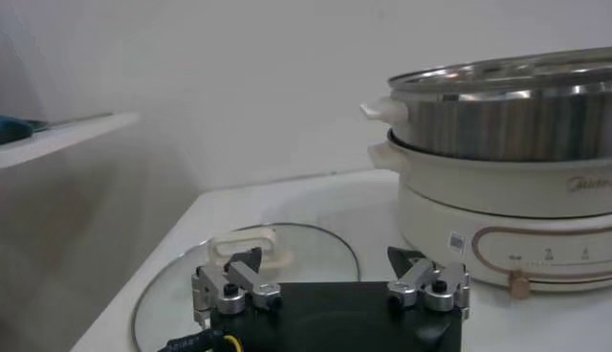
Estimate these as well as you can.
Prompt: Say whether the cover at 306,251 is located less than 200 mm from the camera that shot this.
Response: no

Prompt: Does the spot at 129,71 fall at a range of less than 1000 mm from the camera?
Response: yes

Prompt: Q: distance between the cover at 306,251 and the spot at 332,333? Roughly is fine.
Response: about 323 mm

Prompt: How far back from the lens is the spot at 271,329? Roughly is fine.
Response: about 139 mm

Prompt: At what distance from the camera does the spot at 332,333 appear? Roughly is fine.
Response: about 133 mm

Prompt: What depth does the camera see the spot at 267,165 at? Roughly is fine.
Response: about 739 mm

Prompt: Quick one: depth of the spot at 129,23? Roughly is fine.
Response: about 634 mm

